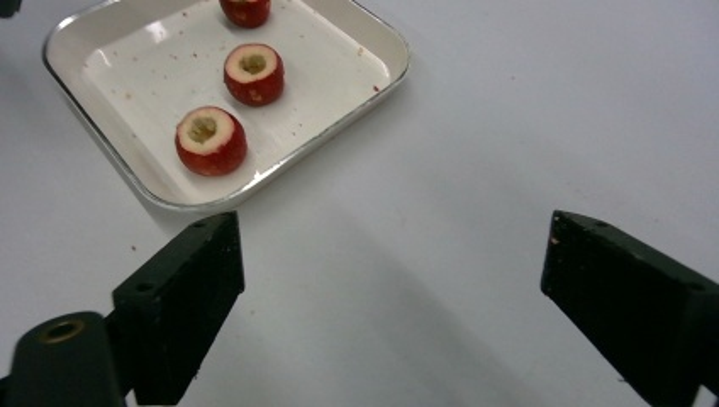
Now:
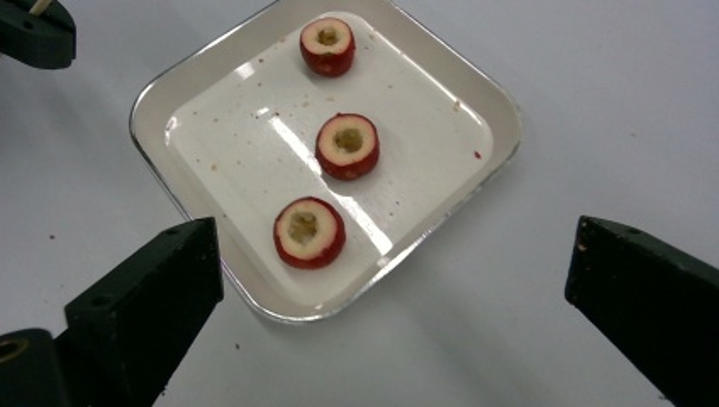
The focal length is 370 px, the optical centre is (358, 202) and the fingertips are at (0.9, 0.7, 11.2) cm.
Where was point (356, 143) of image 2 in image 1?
[260, 65]
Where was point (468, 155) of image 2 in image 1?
[368, 88]
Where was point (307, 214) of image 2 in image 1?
[208, 119]
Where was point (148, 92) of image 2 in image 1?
[67, 25]
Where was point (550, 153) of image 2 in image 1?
[439, 89]
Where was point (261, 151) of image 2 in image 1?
[177, 84]
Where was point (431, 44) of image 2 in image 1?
[340, 2]
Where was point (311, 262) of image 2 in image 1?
[207, 157]
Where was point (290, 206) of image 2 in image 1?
[192, 112]
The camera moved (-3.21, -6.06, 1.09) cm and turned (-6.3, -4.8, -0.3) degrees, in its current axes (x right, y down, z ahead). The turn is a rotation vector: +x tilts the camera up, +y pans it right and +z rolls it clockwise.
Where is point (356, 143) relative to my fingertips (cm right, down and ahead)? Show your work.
Same point in image 1: (260, 65)
Lens distortion: small
Without the rotation = (260, 65) rotated by (6.3, 4.8, 0.3) degrees = (290, 19)
Disparity in y = 19 - 143 = -124 px
Pixels from centre = 19 - 202 = -183 px
Depth = (focal length × move down - pixels from centre × move ahead) / disparity = (370 × (-6.06) - (-183) × 1.09) / (-124) = (-2242.2 - (-199.47)) / (-124) = -2042.73 / (-124) = 16.5 cm
Right of the camera = (x - centre x) × depth / focal length = (356 - 358) × 16.5 / 370 = -0.1 cm
Down from the camera = (y - centre y) × depth / focal length = (143 - 202) × 16.5 / 370 = -2.6 cm
Offset = (right, down, depth) - fingertips = (-0.1, -2.6, 16.5) - (0.9, 0.7, 11.2) = (-1.0, -3.3, 5.3) cm
Between the fingers? no
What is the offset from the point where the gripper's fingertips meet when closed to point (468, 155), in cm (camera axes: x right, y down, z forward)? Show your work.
Same point in image 1: (368, 88)
Lens distortion: small
Without the rotation = (368, 88) rotated by (6.3, 4.8, 0.3) degrees = (401, 41)
Disparity in y = 41 - 155 = -114 px
Pixels from centre = 41 - 202 = -161 px
Depth = (focal length × move down - pixels from centre × move ahead) / disparity = (370 × (-6.06) - (-161) × 1.09) / (-114) = (-2242.2 - (-175.49)) / (-114) = -2066.71 / (-114) = 18.1 cm
Right of the camera = (x - centre x) × depth / focal length = (468 - 358) × 18.1 / 370 = 5.4 cm
Down from the camera = (y - centre y) × depth / focal length = (155 - 202) × 18.1 / 370 = -2.3 cm
Offset = (right, down, depth) - fingertips = (5.4, -2.3, 18.1) - (0.9, 0.7, 11.2) = (4.5, -3.0, 6.9) cm
Between the fingers? no
